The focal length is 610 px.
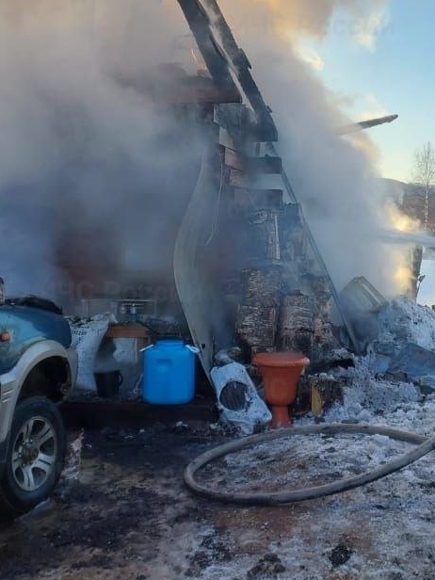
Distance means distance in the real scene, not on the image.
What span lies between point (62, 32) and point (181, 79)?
1627 millimetres

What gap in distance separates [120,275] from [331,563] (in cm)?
558

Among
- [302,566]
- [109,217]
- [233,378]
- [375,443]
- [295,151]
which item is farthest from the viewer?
[295,151]

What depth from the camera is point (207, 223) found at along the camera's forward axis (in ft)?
25.3

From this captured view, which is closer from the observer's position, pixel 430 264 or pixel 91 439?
pixel 91 439

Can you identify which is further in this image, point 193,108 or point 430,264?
point 430,264

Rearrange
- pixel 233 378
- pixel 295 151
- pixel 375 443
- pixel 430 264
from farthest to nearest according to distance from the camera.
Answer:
pixel 430 264 → pixel 295 151 → pixel 233 378 → pixel 375 443

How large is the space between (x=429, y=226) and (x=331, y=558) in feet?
95.3

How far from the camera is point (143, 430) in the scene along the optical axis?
21.0 feet

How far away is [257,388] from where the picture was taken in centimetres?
656

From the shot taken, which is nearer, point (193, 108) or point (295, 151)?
point (193, 108)

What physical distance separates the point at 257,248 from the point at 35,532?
5.04 metres

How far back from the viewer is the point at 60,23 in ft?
27.0

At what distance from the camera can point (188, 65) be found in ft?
31.5

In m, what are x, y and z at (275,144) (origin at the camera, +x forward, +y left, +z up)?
(11.42, -1.11, 2.77)

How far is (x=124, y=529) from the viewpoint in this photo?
13.4ft

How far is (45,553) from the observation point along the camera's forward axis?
12.5ft

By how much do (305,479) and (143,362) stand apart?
2.54 meters

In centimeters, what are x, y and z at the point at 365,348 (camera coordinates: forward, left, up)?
(825, -203, -80)

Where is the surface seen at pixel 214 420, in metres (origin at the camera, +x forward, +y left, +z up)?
(6.42, 0.01, -1.32)

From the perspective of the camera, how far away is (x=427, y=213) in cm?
3063

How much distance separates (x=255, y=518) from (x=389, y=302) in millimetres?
5446

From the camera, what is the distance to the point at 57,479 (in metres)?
4.66
